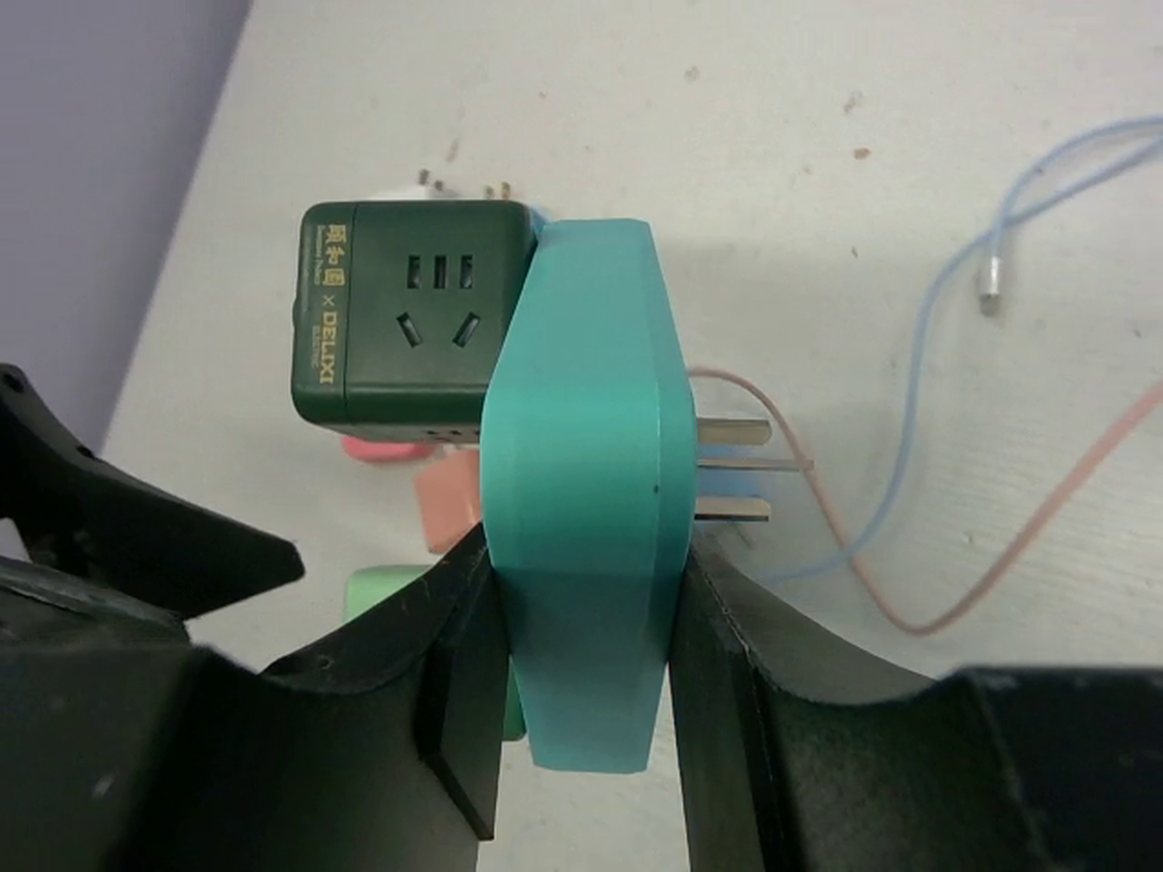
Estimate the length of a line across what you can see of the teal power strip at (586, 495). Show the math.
Physical size ≈ 3.1 cm
Edges: (482, 495), (695, 495)
Apparent size = 695 - 482 = 213 px
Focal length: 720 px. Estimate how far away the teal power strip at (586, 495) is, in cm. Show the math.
Distance = focal length * physical size / apparent size = 720 * 3.1 / 213 = 10.5 cm
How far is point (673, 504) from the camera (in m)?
0.10
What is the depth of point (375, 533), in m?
0.41
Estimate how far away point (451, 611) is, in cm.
9.4
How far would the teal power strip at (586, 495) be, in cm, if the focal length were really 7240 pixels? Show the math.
Distance = focal length * physical size / apparent size = 7240 * 3.1 / 213 = 105.4 cm
